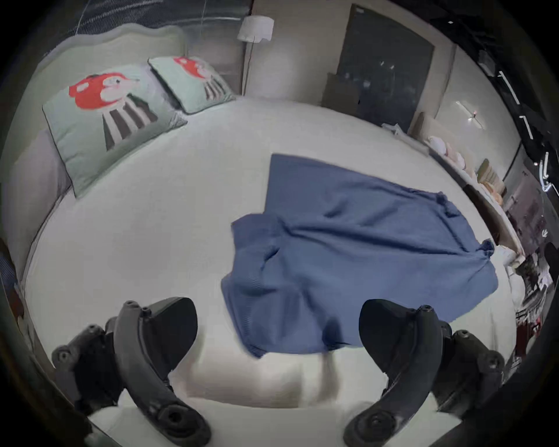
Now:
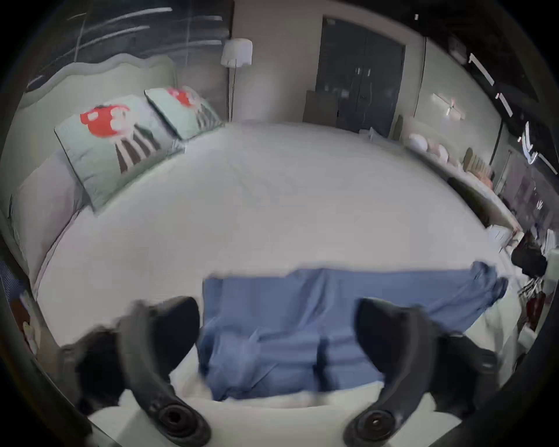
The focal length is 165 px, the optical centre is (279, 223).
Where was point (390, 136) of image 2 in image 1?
[409, 133]
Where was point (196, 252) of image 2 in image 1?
[179, 272]
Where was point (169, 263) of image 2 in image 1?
[145, 283]
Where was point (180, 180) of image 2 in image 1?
[173, 160]
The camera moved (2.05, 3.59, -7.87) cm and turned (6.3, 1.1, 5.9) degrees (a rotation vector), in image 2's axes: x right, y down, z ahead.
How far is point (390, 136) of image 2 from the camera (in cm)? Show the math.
Same point in image 1: (409, 133)
Lens distortion: too large to triangulate
Depth by eye ≈ 231.5 cm
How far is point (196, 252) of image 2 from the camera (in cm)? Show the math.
Same point in image 1: (179, 272)
Lens distortion: too large to triangulate
Depth by eye ≈ 21.8 cm
